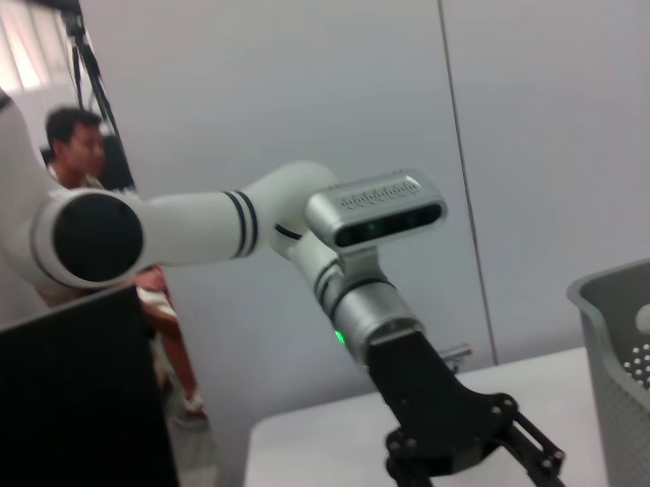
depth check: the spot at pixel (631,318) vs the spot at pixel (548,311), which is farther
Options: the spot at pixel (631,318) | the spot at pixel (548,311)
the spot at pixel (548,311)

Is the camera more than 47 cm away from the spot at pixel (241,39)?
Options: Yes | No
Yes

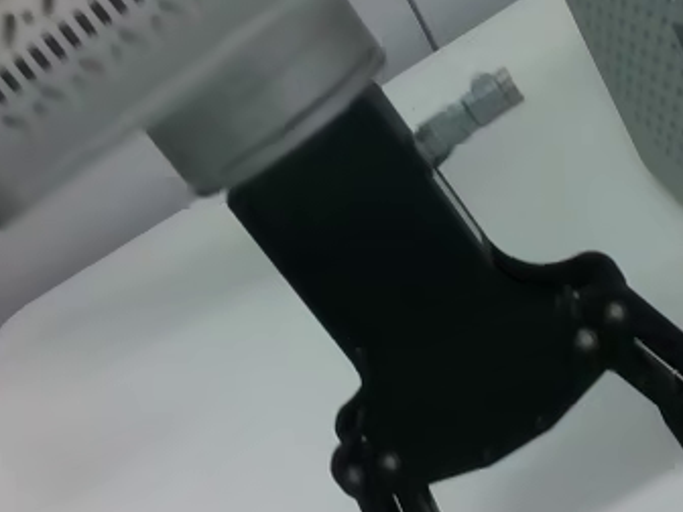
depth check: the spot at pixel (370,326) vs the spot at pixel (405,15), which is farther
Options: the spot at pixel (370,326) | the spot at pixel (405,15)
the spot at pixel (405,15)

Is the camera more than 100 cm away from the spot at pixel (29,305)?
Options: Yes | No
No

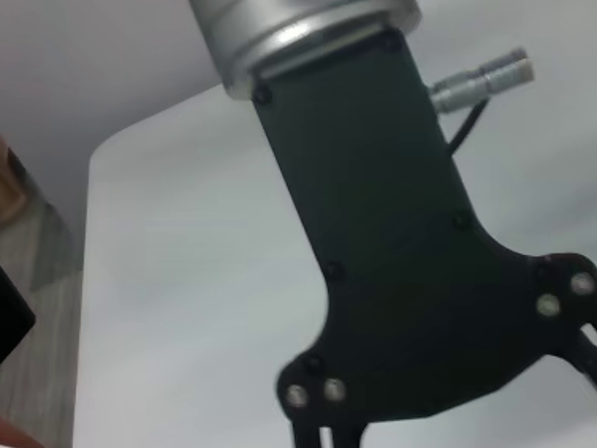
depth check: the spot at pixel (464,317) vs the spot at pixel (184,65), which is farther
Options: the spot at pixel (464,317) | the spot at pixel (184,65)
the spot at pixel (184,65)

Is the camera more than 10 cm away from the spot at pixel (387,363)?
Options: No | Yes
Yes

